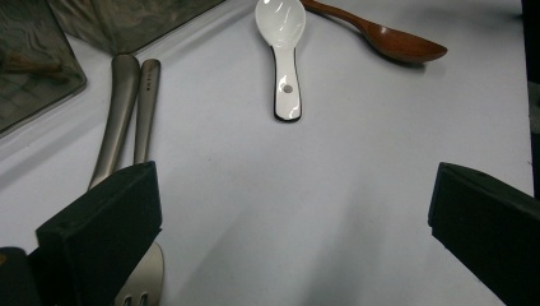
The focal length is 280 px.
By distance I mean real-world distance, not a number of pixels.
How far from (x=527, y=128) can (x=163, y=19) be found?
0.904 ft

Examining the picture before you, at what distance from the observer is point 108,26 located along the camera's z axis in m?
0.18

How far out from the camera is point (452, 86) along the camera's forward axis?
0.21 meters

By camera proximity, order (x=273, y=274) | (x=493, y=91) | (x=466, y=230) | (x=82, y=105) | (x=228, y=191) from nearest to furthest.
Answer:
(x=466, y=230) → (x=273, y=274) → (x=228, y=191) → (x=82, y=105) → (x=493, y=91)

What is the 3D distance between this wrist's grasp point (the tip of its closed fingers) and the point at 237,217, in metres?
0.04

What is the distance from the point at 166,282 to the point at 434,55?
0.774 feet

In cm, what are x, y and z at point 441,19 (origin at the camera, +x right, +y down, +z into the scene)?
(17.8, -13.9, 28.6)

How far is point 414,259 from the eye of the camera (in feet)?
0.42

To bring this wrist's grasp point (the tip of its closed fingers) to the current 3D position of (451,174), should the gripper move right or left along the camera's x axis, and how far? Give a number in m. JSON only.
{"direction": "right", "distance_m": 0.040}

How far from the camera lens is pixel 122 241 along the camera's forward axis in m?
0.07

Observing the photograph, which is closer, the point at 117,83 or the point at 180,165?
the point at 180,165

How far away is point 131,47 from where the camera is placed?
19.9 centimetres

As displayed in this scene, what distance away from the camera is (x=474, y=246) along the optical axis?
0.07 m

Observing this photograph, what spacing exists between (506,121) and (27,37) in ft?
0.98

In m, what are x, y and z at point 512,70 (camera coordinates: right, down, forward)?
(0.208, -0.070, 0.235)

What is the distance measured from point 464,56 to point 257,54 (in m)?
0.18

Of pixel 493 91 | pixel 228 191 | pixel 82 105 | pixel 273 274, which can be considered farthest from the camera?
pixel 493 91

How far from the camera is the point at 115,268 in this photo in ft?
0.21

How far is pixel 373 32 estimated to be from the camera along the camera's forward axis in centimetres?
23.1

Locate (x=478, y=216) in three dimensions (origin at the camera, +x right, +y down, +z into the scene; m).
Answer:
(0.052, 0.016, 0.068)

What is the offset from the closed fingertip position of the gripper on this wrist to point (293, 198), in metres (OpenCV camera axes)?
(0.002, 0.016, 0.028)

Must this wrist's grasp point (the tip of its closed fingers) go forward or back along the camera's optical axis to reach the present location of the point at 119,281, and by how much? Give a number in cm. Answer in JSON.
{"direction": "back", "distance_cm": 4.8}

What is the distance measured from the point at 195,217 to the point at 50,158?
8.5 centimetres

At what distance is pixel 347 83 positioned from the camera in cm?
20.5

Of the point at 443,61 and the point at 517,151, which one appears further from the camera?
the point at 443,61

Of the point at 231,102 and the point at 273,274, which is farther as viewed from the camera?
the point at 231,102

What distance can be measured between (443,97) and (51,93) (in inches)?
10.32
